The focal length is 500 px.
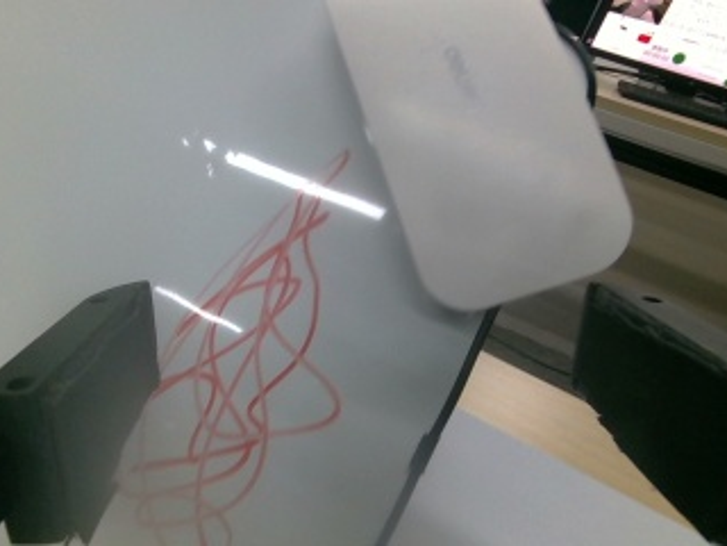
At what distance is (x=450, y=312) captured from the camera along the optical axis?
0.168 m

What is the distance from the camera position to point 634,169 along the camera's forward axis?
4.329 ft

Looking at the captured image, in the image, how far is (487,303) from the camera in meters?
0.164

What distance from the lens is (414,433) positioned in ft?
0.537

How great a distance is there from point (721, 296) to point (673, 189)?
32.8cm

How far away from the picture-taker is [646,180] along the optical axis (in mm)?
1323

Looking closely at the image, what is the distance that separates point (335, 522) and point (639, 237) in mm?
1445

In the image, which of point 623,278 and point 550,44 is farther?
point 623,278

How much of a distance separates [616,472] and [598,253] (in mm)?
303

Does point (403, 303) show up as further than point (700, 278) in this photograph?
No

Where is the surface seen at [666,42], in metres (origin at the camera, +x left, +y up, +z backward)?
(-0.808, 0.619, -1.392)

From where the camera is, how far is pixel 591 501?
0.333 m

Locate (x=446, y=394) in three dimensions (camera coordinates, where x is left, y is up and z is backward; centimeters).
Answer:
(-2.7, -4.0, -16.5)

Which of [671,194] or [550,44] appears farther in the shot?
[671,194]

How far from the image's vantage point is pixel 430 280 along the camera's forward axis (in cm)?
16.7

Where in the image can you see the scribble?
(260, 376)

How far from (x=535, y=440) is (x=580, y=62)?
299mm

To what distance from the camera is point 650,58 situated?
1.419m
